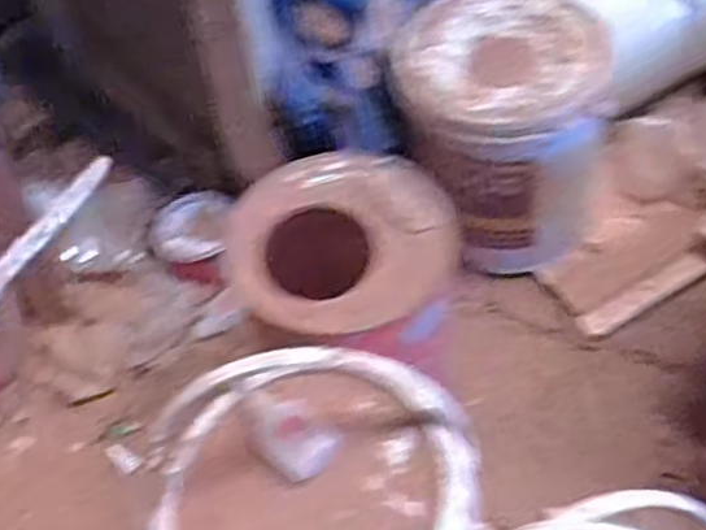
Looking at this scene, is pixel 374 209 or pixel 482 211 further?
pixel 482 211

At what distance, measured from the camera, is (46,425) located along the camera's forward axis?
2.554ft

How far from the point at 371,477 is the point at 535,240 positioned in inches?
13.90

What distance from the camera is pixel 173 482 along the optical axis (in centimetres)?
52.5

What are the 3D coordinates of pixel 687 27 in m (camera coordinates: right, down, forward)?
(0.335, -0.237, 0.837)

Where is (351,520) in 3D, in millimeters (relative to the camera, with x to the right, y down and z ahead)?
(-1, 145, 481)

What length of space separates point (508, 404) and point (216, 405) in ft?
1.003

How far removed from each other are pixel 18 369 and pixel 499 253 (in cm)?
45.5

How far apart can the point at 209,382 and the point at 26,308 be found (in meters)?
0.407

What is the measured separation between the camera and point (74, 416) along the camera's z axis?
0.779 m

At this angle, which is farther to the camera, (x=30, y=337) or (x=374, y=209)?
(x=30, y=337)

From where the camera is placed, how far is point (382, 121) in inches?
29.71

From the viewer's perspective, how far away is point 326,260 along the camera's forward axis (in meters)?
0.636

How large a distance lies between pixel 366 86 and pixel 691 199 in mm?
347

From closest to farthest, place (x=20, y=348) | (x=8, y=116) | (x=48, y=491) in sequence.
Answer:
(x=48, y=491) < (x=20, y=348) < (x=8, y=116)

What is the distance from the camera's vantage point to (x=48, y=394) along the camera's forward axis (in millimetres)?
795

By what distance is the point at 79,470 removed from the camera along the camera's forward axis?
0.744 meters

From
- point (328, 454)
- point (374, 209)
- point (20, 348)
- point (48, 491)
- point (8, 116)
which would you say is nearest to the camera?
point (328, 454)

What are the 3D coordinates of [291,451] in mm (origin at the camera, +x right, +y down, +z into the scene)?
(-36, 111, 509)

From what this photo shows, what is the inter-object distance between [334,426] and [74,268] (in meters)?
0.407

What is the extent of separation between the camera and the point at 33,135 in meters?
0.951

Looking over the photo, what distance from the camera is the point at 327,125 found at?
2.331 feet

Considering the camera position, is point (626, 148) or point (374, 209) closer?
point (374, 209)
